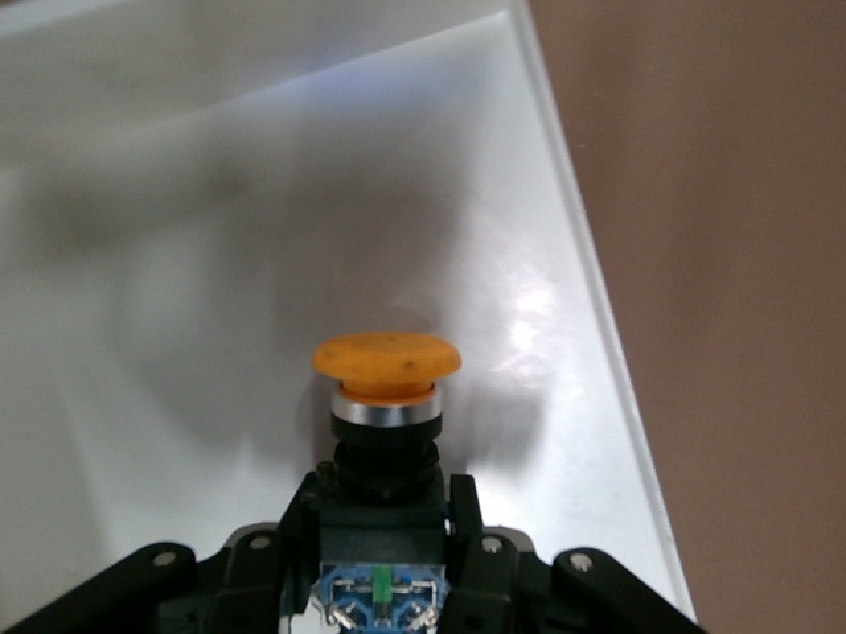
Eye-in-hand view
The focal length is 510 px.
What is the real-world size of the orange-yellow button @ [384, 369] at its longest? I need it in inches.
1.6 inches or so.

